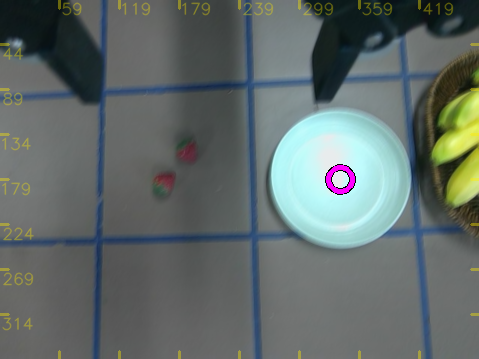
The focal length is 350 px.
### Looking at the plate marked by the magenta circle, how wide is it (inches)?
7.7 in

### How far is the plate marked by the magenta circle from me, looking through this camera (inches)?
20.3 in

